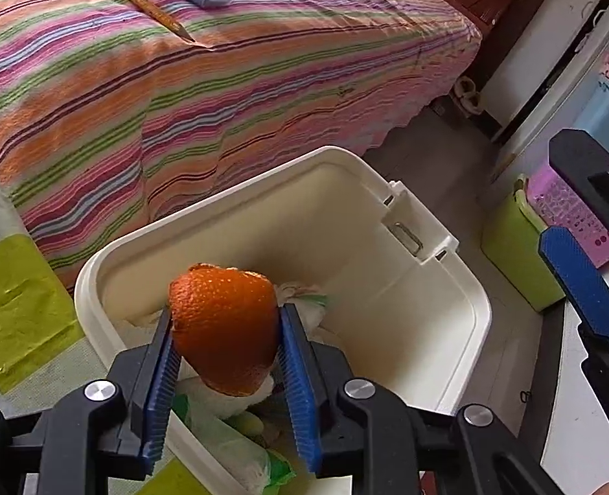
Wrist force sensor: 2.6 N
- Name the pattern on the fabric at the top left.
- Multicoloured stripes
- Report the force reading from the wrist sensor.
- The wrist force sensor reads 2.6 N.
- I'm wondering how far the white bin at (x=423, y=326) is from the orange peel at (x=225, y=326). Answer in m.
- About 0.227 metres
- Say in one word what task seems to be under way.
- Disposal
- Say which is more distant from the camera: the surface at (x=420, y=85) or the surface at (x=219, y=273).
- The surface at (x=420, y=85)
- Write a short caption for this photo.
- Gripper holding orange peel over a bin
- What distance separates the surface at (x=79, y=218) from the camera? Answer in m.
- About 0.227 metres
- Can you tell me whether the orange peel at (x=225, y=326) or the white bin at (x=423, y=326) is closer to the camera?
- The orange peel
